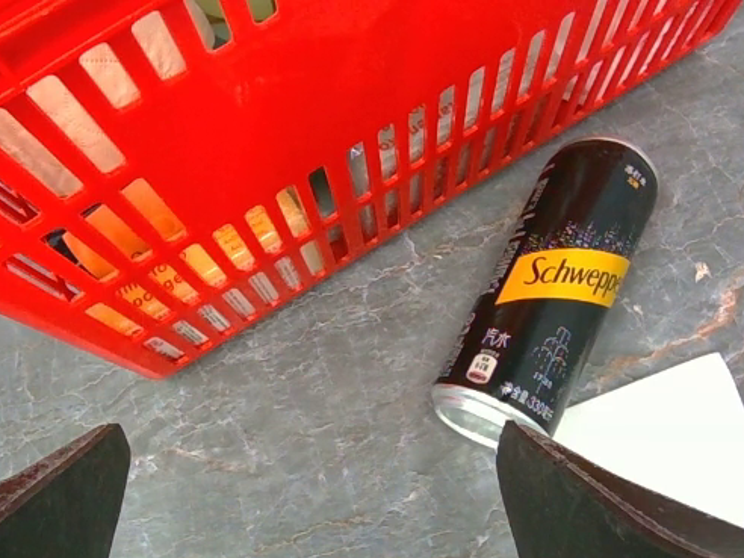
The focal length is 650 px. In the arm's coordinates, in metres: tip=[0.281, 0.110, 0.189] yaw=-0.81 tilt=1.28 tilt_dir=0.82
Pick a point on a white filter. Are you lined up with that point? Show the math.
White filter: pixel (666, 439)
Going straight down, the gripper lands at: (388, 539)
Gap right in the picture ≈ 0.133 m
Gap up in the picture ≈ 0.042 m
Picture right, in the arm's axes = (cos(yaw), sin(yaw)) = (cos(-0.81), sin(-0.81)) = (0.689, -0.724)
Picture up, in the arm's axes = (-sin(yaw), cos(yaw)) = (0.724, 0.689)
Move = gap right × picture right + gap up × picture up = 0.133 × (0.689, -0.724) + 0.042 × (0.724, 0.689) = (0.122, -0.067) m
Goal = tip + move = (0.281, 0.110) + (0.122, -0.067) = (0.403, 0.043) m
Length of the move = √(0.122² + (-0.067)²) = 0.139 m
Lined up (within 0.02 m)? 0.139 ≥ 0.02, so no
